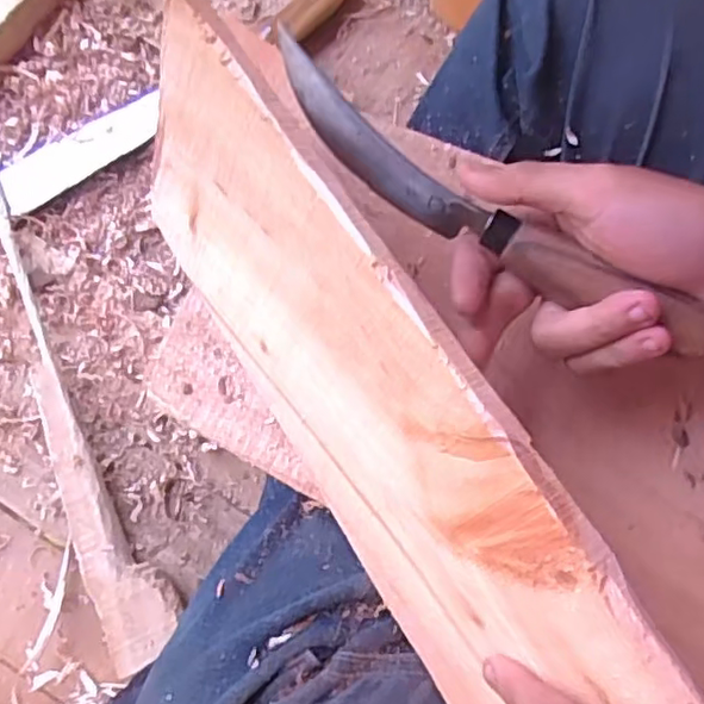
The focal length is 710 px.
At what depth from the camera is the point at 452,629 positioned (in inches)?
11.36

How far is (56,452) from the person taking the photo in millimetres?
511

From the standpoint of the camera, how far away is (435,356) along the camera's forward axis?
25.1 centimetres

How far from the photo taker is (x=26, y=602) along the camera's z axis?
1.674ft

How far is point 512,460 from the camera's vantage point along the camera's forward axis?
237mm

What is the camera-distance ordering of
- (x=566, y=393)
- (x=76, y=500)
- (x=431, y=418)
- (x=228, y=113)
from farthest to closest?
(x=76, y=500), (x=566, y=393), (x=228, y=113), (x=431, y=418)

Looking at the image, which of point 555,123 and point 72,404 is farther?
point 72,404

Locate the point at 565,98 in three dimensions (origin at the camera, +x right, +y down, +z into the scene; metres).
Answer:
(0.113, -0.135, 0.379)

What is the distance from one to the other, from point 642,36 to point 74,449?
0.443 meters

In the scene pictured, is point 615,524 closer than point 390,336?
No

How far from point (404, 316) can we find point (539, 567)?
0.097 metres

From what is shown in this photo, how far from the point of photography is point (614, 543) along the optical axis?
0.322 meters

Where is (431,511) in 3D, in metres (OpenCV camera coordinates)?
(0.031, 0.062, 0.278)

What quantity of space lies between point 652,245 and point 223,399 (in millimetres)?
218

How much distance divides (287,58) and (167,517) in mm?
353

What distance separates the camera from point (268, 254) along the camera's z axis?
1.029ft

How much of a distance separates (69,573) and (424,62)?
48.3 cm

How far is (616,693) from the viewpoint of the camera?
22.8 cm

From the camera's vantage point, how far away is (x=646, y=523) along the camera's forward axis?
12.75 inches

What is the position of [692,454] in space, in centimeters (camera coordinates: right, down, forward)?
(15.6, 4.7, 32.9)

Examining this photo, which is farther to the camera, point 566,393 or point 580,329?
point 566,393

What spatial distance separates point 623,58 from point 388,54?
0.263 meters

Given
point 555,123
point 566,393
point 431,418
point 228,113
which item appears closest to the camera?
point 431,418
